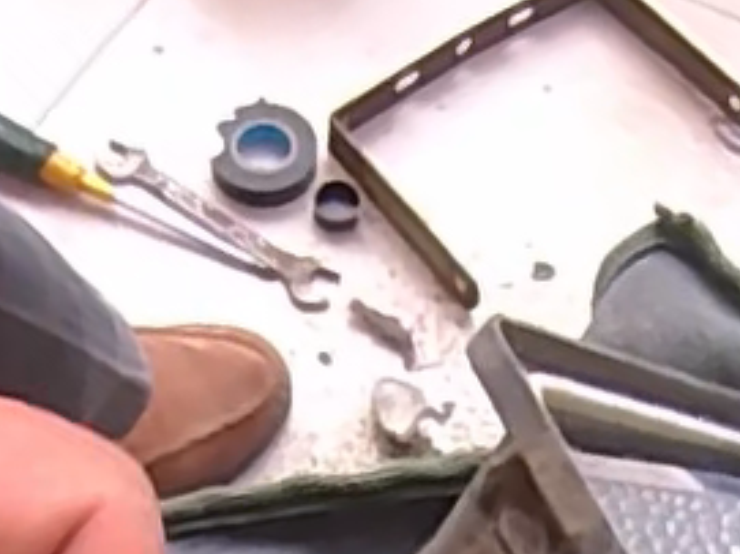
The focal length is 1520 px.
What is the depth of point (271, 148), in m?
0.858
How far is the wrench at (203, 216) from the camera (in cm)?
84.8
